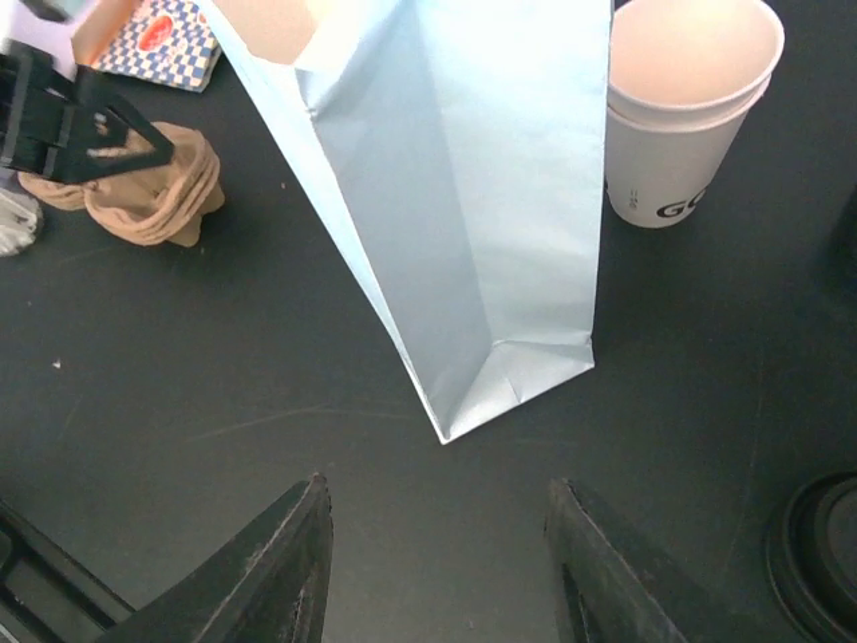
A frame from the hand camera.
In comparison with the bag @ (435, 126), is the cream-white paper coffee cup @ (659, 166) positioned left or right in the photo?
right
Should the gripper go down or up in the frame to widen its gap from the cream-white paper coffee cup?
down
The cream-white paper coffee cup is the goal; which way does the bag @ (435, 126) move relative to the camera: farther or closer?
farther
